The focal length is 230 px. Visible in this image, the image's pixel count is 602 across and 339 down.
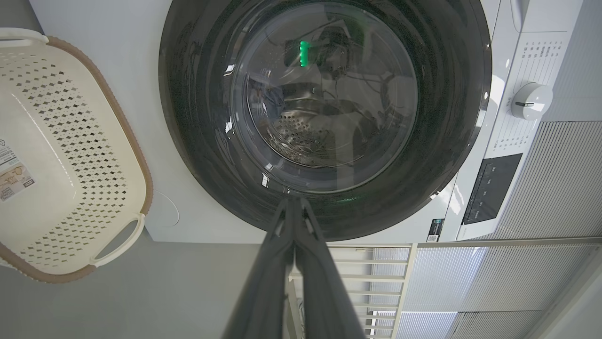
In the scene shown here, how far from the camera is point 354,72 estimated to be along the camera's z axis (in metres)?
0.328

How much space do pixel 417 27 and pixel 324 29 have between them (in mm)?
117

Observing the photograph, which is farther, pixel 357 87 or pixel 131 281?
pixel 131 281

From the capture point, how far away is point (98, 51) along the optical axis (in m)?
0.328

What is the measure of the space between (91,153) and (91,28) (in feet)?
0.637

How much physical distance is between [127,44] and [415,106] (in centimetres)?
42.7

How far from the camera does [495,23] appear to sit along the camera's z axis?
26.2 centimetres

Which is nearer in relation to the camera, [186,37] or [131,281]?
[186,37]

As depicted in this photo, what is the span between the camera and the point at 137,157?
381 mm

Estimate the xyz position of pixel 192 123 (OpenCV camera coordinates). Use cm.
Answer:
(-15.8, -6.2, 33.4)

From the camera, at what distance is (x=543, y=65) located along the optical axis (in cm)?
28.0

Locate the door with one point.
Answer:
(197, 141)

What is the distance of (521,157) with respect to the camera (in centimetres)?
35.6

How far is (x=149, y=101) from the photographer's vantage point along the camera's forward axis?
1.184ft

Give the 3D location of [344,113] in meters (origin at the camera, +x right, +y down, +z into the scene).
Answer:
(0.070, -0.082, 0.357)

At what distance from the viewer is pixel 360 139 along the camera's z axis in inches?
14.45

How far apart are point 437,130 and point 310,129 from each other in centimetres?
18.5

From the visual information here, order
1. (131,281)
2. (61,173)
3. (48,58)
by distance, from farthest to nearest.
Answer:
1. (131,281)
2. (61,173)
3. (48,58)
